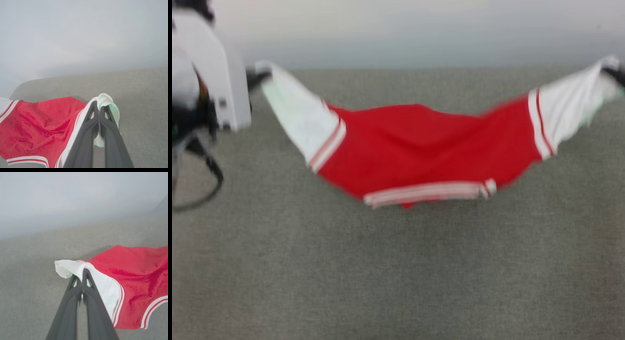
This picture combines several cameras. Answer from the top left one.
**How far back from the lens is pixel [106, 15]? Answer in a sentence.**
The depth is 391 millimeters.

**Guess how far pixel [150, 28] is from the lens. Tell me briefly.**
Maybe 378 millimeters.

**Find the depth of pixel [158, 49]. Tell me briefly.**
430 millimeters.

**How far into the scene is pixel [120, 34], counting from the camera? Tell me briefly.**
Looks like 433 millimeters.

